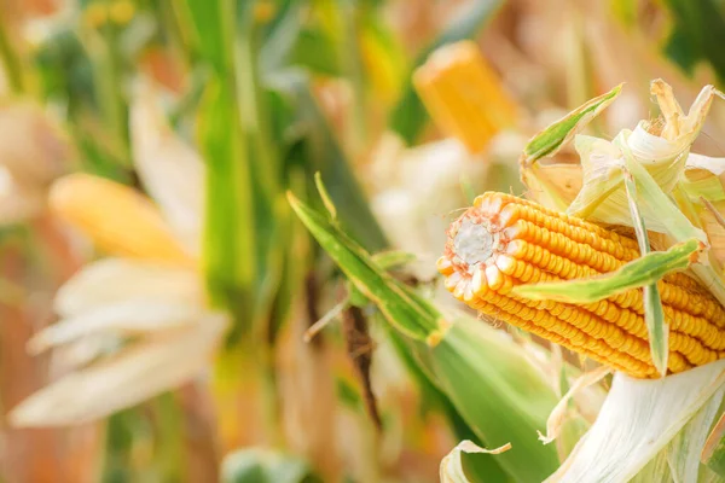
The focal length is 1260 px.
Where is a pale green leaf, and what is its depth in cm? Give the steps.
Location: (650, 290)
Endpoints: (628, 172), (665, 374)
Span in the image = √((665 - 628)² + (374 - 172)²) = 205 px
Real span ≈ 8.6 cm
Depth = focal length × real span / span in the image = 1260 × 8.6 / 205 = 52.9 cm
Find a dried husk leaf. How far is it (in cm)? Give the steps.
Location: (125, 376)
Endpoints: (13, 424), (226, 325)
Span in the image = √((226 - 13)² + (424 - 325)²) = 235 px
Real span ≈ 16.5 cm
Depth = focal length × real span / span in the image = 1260 × 16.5 / 235 = 88.5 cm
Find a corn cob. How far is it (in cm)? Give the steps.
Location: (116, 219)
Endpoints: (53, 184), (195, 262)
Span in the image = √((195 - 53)² + (262 - 184)²) = 162 px
Real span ≈ 11.7 cm
Depth = focal length × real span / span in the image = 1260 × 11.7 / 162 = 91.0 cm
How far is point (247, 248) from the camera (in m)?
0.906
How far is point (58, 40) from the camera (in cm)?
119.3
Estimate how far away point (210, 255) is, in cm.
89.6
